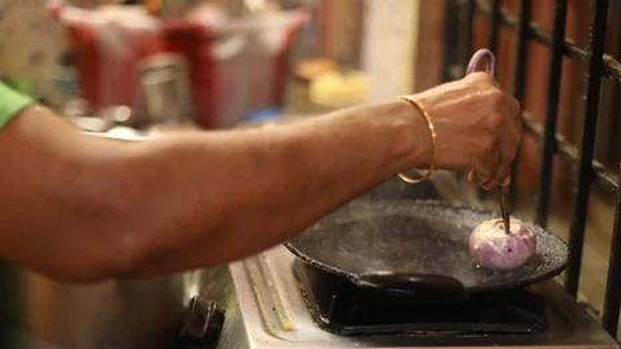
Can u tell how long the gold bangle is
0.07 metres.
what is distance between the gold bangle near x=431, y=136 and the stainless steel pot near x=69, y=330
0.41 metres.
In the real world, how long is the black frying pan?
0.27 metres.
